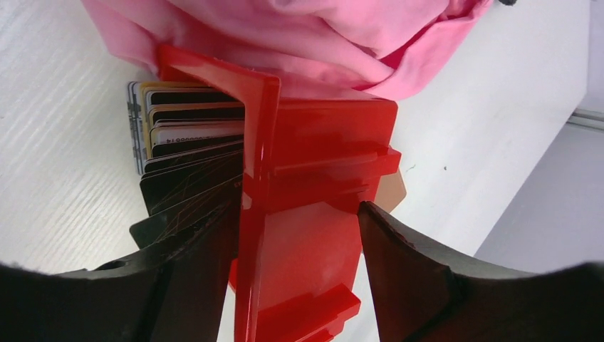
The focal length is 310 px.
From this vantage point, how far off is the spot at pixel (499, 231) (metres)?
0.655
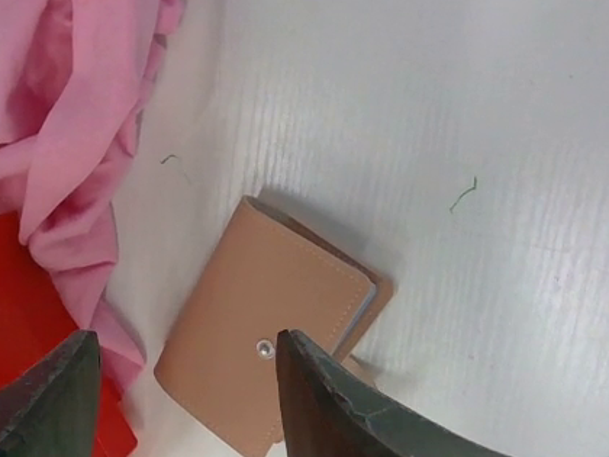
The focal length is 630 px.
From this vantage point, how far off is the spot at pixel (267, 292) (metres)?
0.277
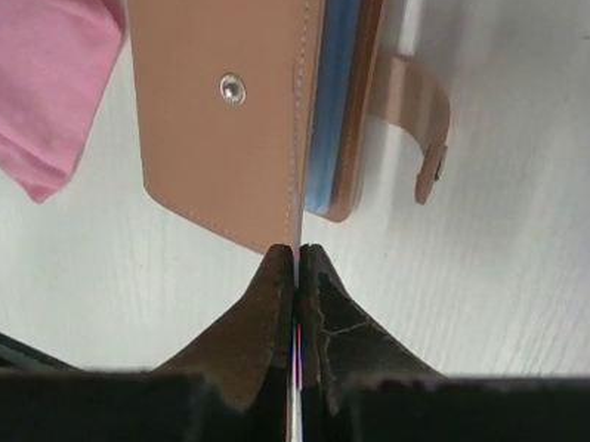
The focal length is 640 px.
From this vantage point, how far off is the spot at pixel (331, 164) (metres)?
0.203
